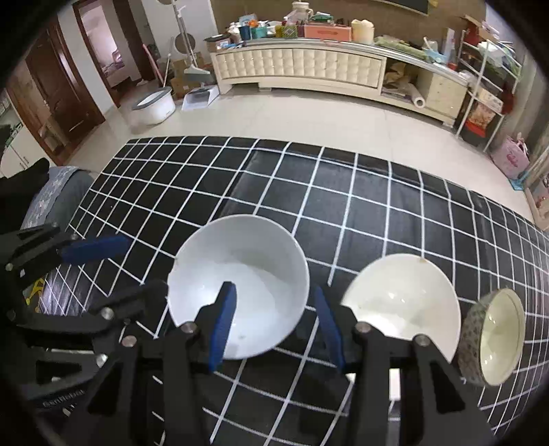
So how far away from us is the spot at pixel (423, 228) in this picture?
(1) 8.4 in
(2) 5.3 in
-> (1) 8.4 in
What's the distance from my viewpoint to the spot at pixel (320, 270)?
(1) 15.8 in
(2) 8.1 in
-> (2) 8.1 in
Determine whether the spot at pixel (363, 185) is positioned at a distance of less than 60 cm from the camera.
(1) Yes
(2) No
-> (1) Yes
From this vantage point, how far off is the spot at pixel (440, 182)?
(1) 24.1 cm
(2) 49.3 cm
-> (1) 24.1 cm
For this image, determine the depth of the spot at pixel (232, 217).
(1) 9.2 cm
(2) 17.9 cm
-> (2) 17.9 cm
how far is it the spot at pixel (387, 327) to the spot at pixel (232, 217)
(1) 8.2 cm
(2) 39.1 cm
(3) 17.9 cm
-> (3) 17.9 cm
